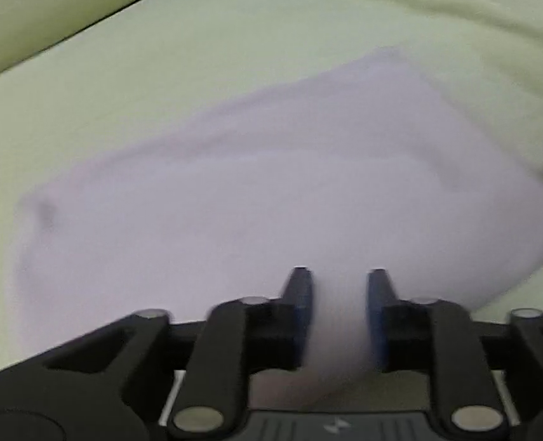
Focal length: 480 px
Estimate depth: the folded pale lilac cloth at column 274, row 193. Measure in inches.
That's 9.6 inches.
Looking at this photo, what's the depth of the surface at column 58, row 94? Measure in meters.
About 0.413 meters from the camera.
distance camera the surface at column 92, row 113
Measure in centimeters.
Maybe 37.1 centimeters.
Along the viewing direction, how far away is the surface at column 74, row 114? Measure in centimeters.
It's about 37.7 centimeters away.
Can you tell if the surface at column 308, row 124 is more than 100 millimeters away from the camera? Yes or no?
Yes
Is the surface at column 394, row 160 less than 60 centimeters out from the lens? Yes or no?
Yes
